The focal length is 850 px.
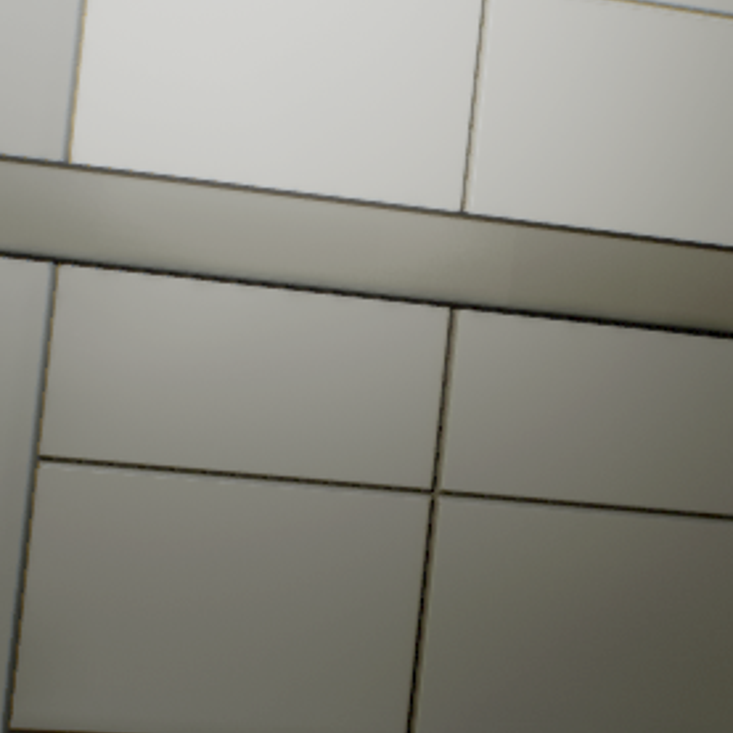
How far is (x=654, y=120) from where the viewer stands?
64.6 inches

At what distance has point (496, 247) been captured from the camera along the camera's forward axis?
1579mm

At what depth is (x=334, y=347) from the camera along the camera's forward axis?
5.33ft

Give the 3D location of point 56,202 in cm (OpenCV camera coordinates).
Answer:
(-54, -29, 155)

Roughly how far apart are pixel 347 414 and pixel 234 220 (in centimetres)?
41

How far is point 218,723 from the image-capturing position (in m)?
1.62

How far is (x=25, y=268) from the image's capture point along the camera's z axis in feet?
5.16

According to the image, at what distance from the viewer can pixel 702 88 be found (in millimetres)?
1642

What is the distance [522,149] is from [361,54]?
0.36 meters

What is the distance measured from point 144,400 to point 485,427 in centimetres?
65

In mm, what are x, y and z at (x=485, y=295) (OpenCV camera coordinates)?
(231, -134, 1579)

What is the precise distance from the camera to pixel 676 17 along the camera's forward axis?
1638mm

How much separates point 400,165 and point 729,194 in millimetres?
663

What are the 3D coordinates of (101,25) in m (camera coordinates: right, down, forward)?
(-0.48, -0.63, 1.61)

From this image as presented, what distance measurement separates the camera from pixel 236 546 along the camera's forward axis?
162cm

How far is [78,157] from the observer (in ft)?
5.27

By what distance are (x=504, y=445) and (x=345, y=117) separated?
27.6 inches

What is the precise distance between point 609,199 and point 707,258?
221mm
